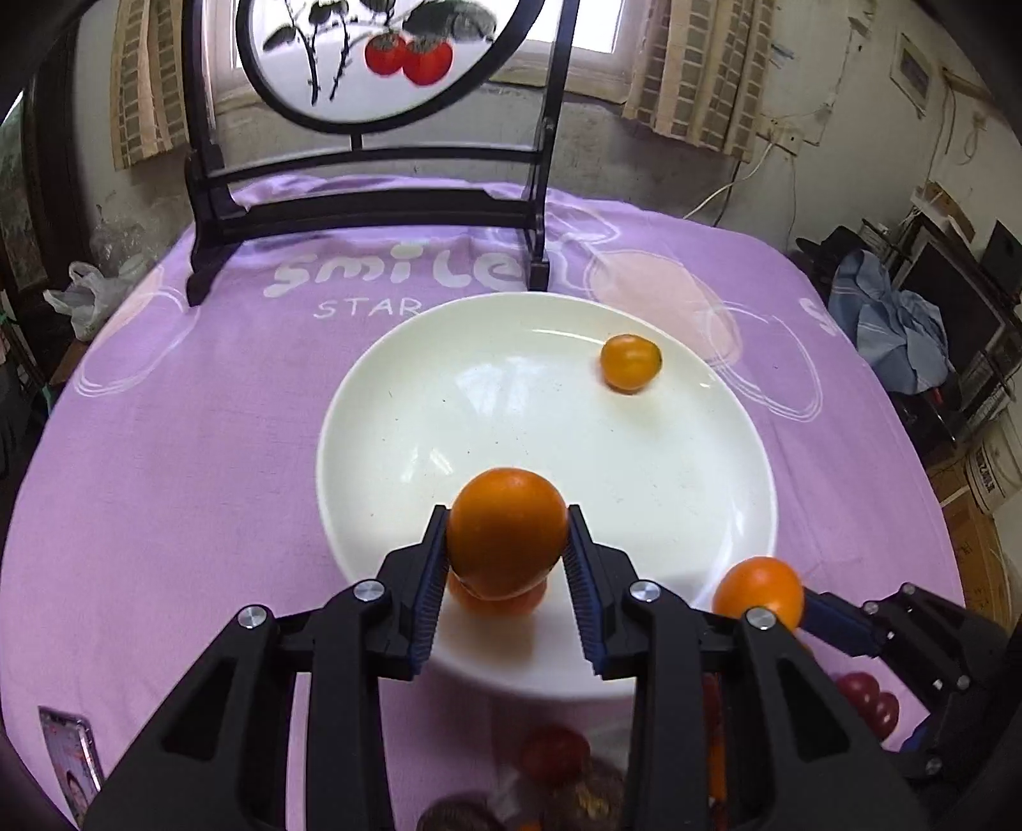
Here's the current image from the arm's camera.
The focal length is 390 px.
Prompt: Is the orange at pixel column 509, row 518 narrow enough to fit between the fingers when they open to 2 inches?
Response: yes

Prompt: Is the white plate at pixel column 477, row 385 closer to the camera than the orange at pixel column 509, row 518? Answer closer if so, farther if not.
Response: farther

Prompt: If the white plate at pixel column 477, row 385 were slid to the orange at pixel column 509, row 518, which way would it move in the image, down or up?
Response: down

